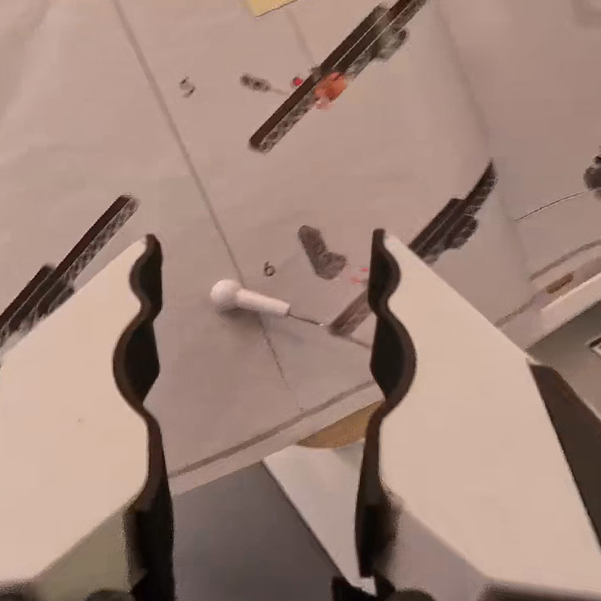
Prompt: How far back from the lens is the instruction booklet near (x=41, y=120)?
Response: 18.2 cm.

Prompt: Between pixel (x=458, y=491) and pixel (x=463, y=273), which is nearer the lens?
Response: Pixel (x=458, y=491).

Prompt: i need the depth for the small white peg near (x=247, y=300)
Response: 19.1 cm.

Prompt: Quick check: how far is the instruction booklet near (x=41, y=120) from the small white peg near (x=247, y=300)?
Response: 9.0 cm.

Prompt: Straight-line distance, pixel (x=587, y=507) to pixel (x=463, y=273)?
Response: 14.7 cm.

Prompt: distance camera pixel (x=212, y=91)
Response: 18.8 cm.

Prompt: Give the depth of pixel (x=62, y=9) relative to the camera.
Response: 17.9 cm.

Prompt: As seen in the photo, which lies farther from the camera: pixel (x=232, y=99) or pixel (x=587, y=507)?
Response: Pixel (x=232, y=99).

